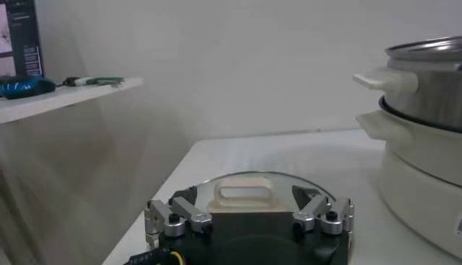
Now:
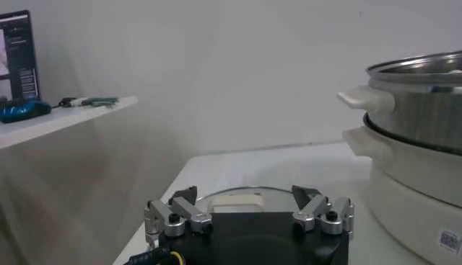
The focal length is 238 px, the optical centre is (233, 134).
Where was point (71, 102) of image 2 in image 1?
[76, 81]
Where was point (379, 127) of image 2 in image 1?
[397, 111]
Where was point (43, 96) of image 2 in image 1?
[47, 74]
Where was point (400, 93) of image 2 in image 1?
[423, 72]
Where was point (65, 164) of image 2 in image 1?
[69, 145]
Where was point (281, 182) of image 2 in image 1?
[289, 168]
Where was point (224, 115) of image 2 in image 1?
[230, 99]
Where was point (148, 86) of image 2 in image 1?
[153, 67]
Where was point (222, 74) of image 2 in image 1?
[230, 56]
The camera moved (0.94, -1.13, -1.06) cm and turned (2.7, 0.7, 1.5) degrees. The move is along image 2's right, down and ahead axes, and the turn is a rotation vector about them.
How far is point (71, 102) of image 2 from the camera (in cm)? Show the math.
In image 1: (76, 81)
Lens distortion: small
Corrected for the turn = (76, 81) rotated by (-2.7, -0.7, -1.5) degrees = (72, 96)
Shift in y = 96 - 102 = -6 px, too small to triangulate
Depth ≈ 56.9 cm
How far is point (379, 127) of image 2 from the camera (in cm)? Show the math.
In image 1: (397, 111)
Lens distortion: small
Corrected for the turn = (397, 111) rotated by (-2.7, -0.7, -1.5) degrees = (392, 118)
Shift in x = 392 - 379 = 13 px
Pixels from centre = 392 - 233 = 159 px
Depth = (focal length · move right - pixels from centre · move ahead) / shift = (238 · 0.94 - 159 · (-1.06)) / 13 = (223.72 - (-168.54)) / 13 = 392.26 / 13 = 30.2 cm
